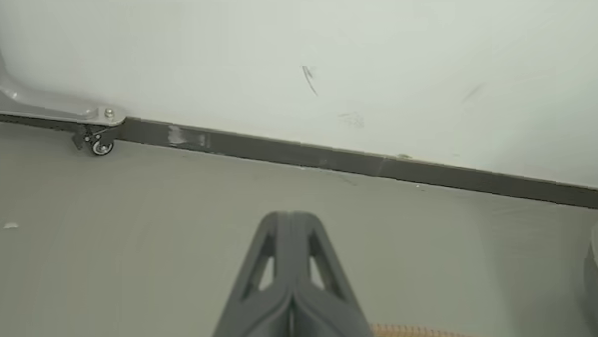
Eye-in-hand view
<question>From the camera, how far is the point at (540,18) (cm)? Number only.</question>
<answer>70.7</answer>
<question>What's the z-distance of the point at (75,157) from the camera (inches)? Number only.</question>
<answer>31.2</answer>
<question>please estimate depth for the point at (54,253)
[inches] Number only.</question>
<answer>25.5</answer>
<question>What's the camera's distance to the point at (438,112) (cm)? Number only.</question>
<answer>81.4</answer>
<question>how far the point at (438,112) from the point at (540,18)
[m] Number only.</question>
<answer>0.202</answer>
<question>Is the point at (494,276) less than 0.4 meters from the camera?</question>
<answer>No</answer>
